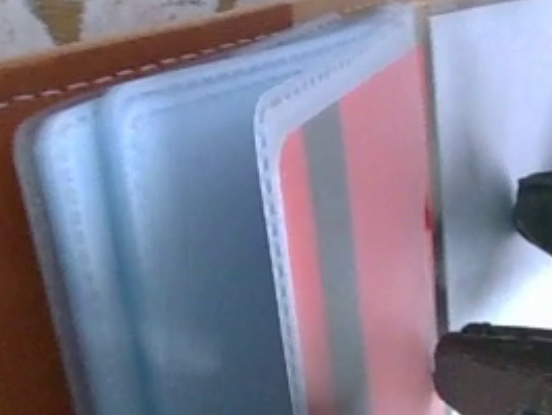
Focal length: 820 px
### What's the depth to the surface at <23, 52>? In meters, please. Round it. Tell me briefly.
0.09m.

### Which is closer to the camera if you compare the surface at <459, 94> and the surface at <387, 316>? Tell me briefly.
The surface at <387, 316>, it seems.

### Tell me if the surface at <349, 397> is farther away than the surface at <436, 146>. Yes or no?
no

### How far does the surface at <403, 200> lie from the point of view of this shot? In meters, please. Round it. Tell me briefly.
Around 0.12m.

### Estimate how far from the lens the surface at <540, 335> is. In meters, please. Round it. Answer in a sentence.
The surface at <540, 335> sits about 0.12m away.

